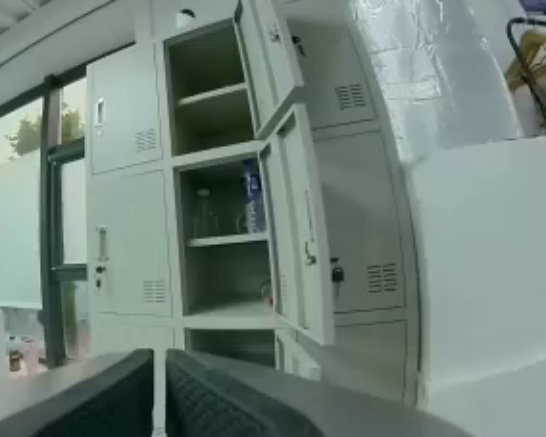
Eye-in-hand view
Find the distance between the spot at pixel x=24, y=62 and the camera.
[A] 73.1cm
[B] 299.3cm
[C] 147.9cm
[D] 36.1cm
C
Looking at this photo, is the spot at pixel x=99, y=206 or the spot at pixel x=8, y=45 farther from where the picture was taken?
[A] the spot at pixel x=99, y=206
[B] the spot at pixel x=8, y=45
B
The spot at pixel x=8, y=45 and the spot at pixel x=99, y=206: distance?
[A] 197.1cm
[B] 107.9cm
A
